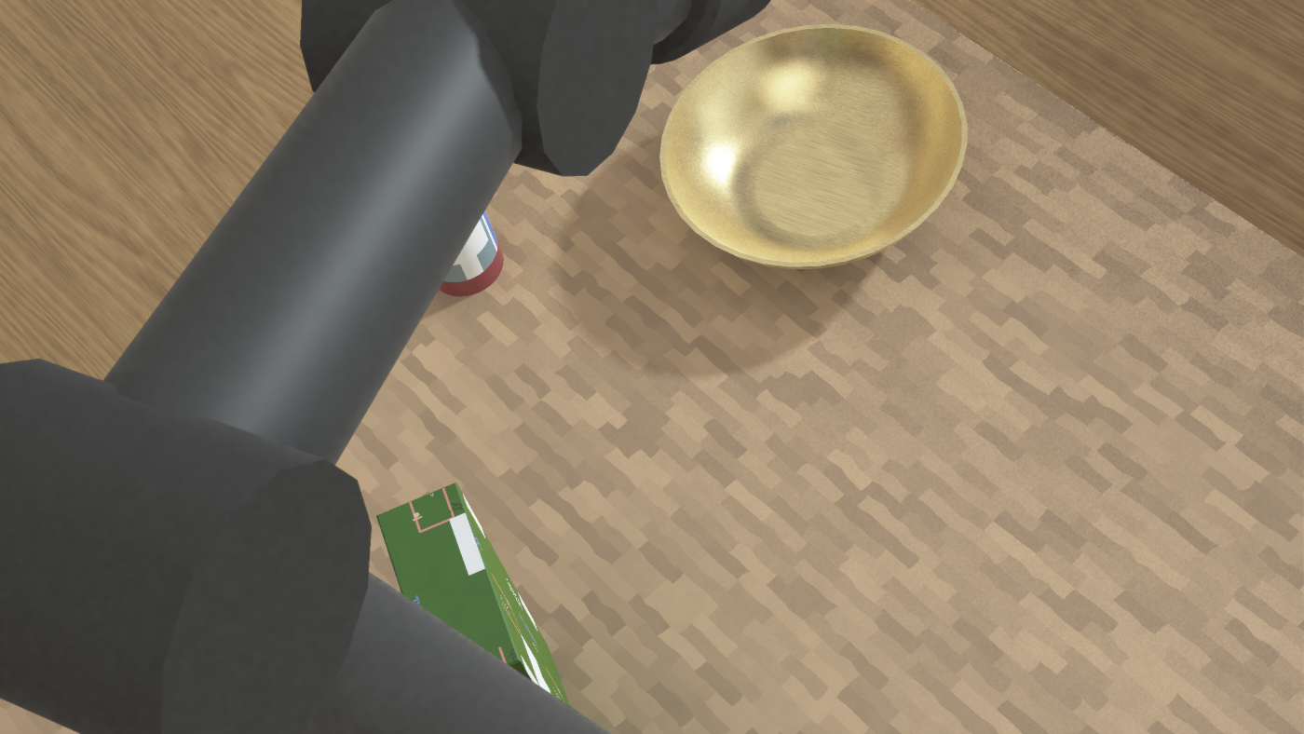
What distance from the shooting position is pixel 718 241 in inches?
40.72

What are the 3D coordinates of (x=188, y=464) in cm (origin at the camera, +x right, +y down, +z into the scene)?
(-8.9, 1.9, 35.8)

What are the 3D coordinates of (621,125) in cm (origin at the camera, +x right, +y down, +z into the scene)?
(-0.9, -6.9, 52.9)

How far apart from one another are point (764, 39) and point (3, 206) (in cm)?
136.7

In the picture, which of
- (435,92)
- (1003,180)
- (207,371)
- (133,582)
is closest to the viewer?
(133,582)

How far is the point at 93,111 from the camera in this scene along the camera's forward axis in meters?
2.244

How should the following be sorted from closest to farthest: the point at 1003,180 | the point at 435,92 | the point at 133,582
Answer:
the point at 133,582
the point at 435,92
the point at 1003,180

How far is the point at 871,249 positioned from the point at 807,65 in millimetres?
157

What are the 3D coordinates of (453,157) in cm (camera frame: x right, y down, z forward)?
(-4.9, -5.1, 45.4)

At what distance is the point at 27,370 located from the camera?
38.7cm

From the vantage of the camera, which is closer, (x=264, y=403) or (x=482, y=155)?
(x=264, y=403)

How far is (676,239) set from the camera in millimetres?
1090

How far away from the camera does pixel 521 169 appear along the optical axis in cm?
114.0

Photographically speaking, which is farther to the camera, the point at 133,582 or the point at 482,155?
the point at 482,155

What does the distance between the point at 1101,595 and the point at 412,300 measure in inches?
22.79

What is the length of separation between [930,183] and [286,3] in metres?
1.415

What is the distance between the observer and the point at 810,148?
1.103 meters

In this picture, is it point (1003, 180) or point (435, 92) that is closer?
point (435, 92)

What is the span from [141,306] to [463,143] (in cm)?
169.2

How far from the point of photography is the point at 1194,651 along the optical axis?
0.901 metres

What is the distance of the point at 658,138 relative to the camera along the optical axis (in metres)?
1.133

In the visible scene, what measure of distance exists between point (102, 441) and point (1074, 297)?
741 millimetres

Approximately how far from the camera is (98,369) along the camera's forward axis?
2031 mm
